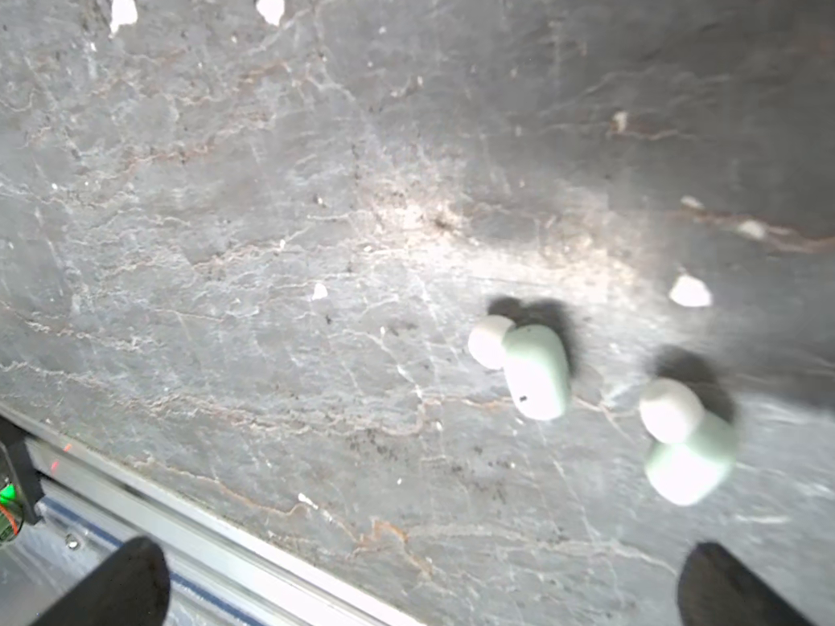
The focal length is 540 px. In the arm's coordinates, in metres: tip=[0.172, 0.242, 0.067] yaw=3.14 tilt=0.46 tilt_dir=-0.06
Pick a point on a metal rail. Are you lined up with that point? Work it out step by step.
Metal rail: pixel (273, 566)
Where the gripper would land: (517, 374)
Error right in the image ≈ -0.103 m
Error up in the image ≈ -0.132 m
Image right, in the arm's axes = (cos(yaw), sin(yaw)) = (cos(3.14), sin(3.14)) = (-1.000, 0.002)
Image up, in the arm's axes = (-sin(yaw), cos(yaw)) = (-0.002, -1.000)
Move = error right × image right + error up × image up = -0.103 × (-1.000, 0.002) + (-0.132) × (-0.002, -1.000) = (0.103, 0.132) m
Target = tip + move = (0.172, 0.242) + (0.103, 0.132) = (0.275, 0.374) m
Length of the move = √(0.103² + 0.132²) = 0.167 m
Lined up (within 0.02 m)? 0.167 ≥ 0.02, so no
